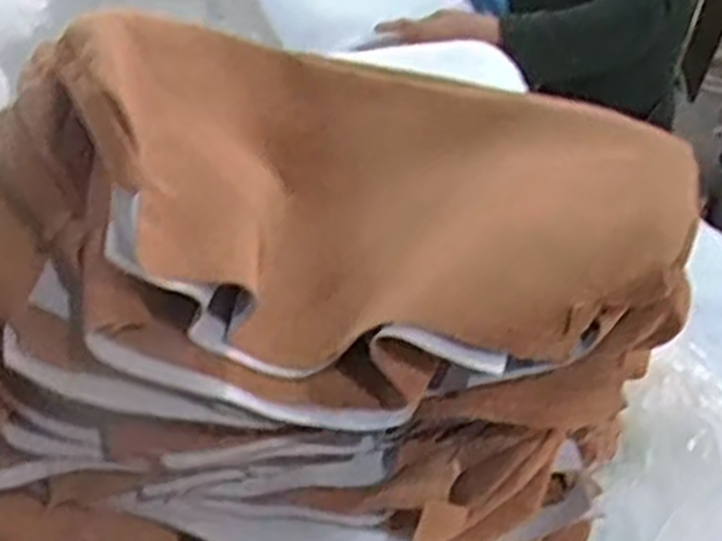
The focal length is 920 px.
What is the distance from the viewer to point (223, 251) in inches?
20.12

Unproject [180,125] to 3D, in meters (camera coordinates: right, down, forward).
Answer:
(-0.114, -0.091, 0.577)

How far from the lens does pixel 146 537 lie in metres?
0.547

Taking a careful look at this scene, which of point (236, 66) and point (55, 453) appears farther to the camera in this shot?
point (236, 66)

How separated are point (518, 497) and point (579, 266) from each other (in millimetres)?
154

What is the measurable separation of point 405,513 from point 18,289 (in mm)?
259

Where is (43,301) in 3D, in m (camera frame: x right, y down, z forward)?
(-0.178, 0.017, 0.512)

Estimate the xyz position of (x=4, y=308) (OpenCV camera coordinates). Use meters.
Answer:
(-0.198, 0.021, 0.505)

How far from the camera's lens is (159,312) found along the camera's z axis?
50.9cm

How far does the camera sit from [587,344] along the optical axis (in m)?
0.536

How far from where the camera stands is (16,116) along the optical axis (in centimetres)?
57.4

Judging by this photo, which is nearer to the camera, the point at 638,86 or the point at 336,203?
the point at 336,203

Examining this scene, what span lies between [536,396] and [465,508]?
0.255 ft

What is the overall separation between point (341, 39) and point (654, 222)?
0.787 m

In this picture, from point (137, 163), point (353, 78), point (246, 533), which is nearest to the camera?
point (137, 163)

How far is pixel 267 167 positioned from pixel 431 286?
0.165 metres

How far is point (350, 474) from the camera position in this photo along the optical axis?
1.858 ft

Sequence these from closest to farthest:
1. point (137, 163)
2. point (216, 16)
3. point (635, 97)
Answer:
point (137, 163) < point (635, 97) < point (216, 16)

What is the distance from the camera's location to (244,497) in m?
0.570

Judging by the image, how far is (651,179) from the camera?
561 millimetres

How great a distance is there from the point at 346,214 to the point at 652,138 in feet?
0.675

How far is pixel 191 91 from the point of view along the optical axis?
0.605m
